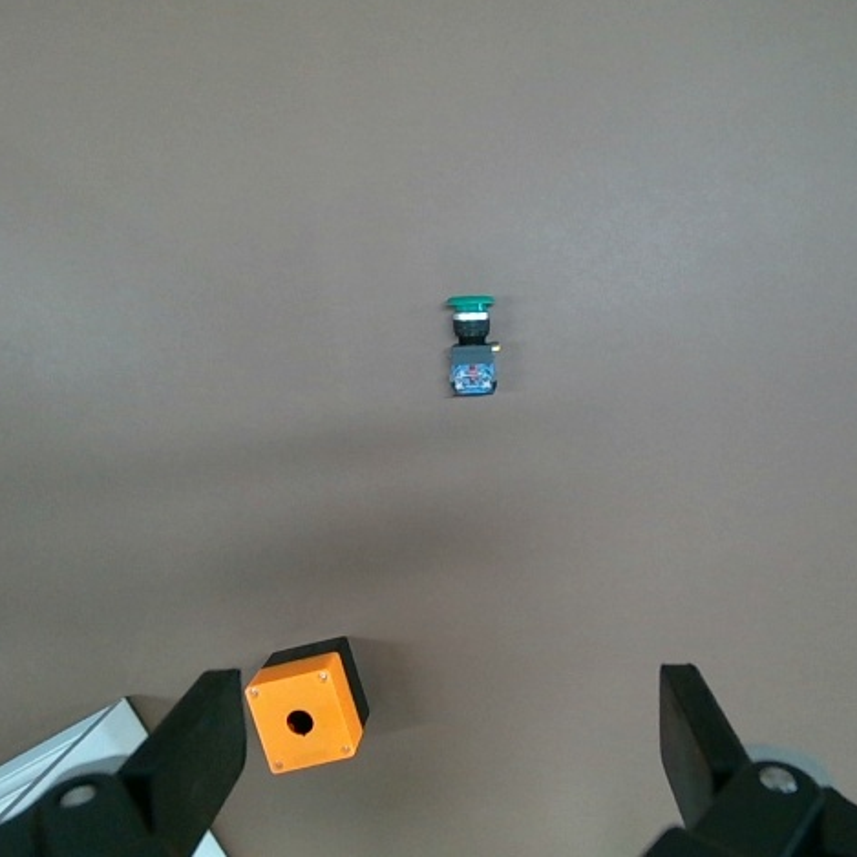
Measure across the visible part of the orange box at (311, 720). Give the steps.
Actual span ~ 9.7 cm
Edge pixels: (291, 650), (324, 762)
Apparent span = sqrt((324 - 291)**2 + (762 - 650)**2) = 117 px
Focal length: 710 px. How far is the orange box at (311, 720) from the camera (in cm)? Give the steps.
Distance = focal length * actual span / apparent span = 710 * 9.7 / 117 = 58.9 cm
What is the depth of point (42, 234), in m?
0.581
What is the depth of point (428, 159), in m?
0.561
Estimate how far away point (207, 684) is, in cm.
14.1
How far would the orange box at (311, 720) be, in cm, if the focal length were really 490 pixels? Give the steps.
Distance = focal length * actual span / apparent span = 490 * 9.7 / 117 = 40.6 cm
